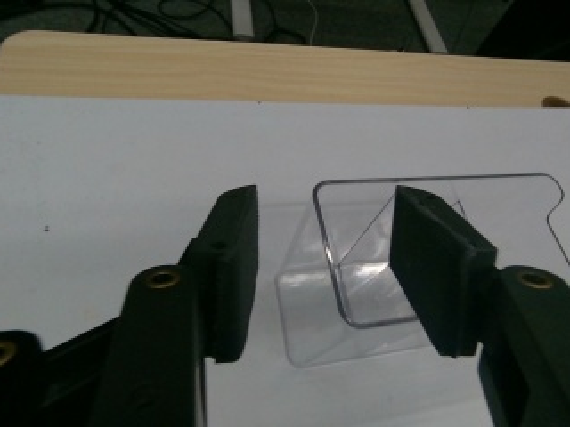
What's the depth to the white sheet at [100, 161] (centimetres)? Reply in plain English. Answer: The white sheet at [100, 161] is at a depth of 26.6 cm.
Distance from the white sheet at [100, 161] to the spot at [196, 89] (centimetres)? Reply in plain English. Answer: distance from the spot at [196, 89] to the white sheet at [100, 161] is roughly 11.2 cm
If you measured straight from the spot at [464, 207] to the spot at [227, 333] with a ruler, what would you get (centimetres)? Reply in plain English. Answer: From the spot at [464, 207] to the spot at [227, 333] it is 26.8 cm.
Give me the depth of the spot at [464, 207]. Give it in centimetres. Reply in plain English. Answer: The z-distance from the camera to the spot at [464, 207] is 29.9 cm.
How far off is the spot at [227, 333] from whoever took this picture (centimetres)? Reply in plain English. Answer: The camera is separated from the spot at [227, 333] by 8.1 cm.
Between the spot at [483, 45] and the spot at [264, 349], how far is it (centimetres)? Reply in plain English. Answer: A string stretched from the spot at [264, 349] to the spot at [483, 45] would measure 146.7 cm.
